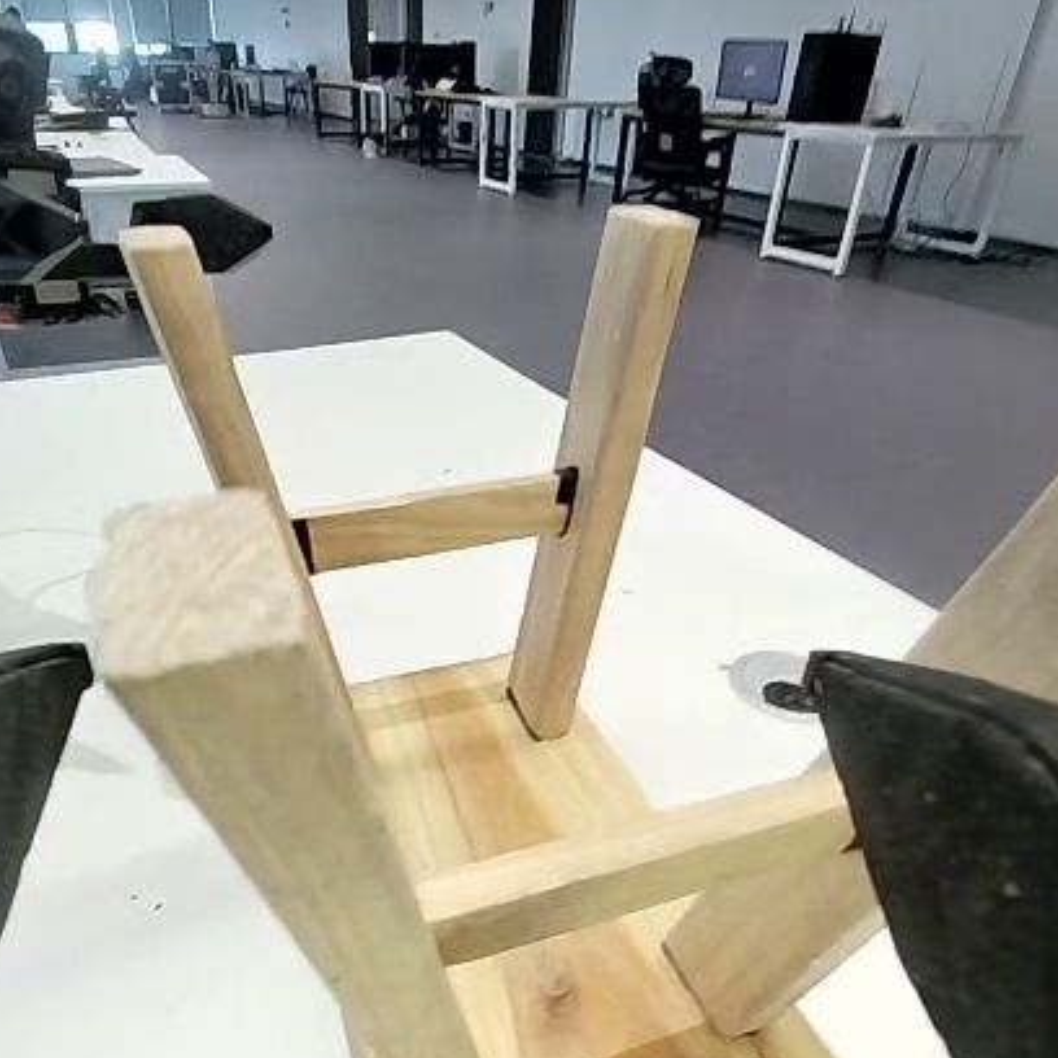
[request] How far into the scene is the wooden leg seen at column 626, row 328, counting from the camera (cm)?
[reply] Close to 22.4 cm.
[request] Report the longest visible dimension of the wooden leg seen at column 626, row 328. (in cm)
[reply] Around 18.7 cm, longest side.
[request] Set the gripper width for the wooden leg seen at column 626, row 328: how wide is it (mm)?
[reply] The wooden leg seen at column 626, row 328: about 24 mm.
